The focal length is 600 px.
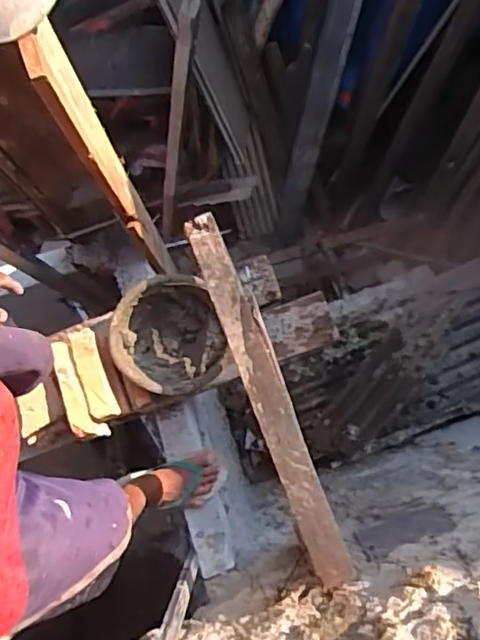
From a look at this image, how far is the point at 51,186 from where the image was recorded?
116.1 centimetres

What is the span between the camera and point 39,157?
1.084 meters

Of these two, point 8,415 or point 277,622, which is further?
point 277,622

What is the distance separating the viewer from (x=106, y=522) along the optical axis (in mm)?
854

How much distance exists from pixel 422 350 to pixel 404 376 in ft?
0.463

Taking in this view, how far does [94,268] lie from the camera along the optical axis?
4.767ft

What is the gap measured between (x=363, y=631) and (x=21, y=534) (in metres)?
0.481

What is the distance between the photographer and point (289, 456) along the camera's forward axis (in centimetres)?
99.4

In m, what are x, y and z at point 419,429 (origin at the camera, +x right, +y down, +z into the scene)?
(0.781, 0.469, 2.618)

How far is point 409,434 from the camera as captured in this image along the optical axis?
2.613 metres

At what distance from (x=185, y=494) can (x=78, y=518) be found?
578mm

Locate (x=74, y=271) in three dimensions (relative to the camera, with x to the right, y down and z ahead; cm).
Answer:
(-41.0, -12.2, 149.2)

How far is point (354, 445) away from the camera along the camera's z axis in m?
2.562

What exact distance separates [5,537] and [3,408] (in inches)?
5.66

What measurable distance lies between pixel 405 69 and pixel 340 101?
1.013ft

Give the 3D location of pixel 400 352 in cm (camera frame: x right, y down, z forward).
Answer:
(70.4, 13.6, 262.0)

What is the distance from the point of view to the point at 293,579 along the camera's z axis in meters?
1.167

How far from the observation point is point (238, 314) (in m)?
1.075

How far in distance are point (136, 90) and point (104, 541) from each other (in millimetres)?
1919
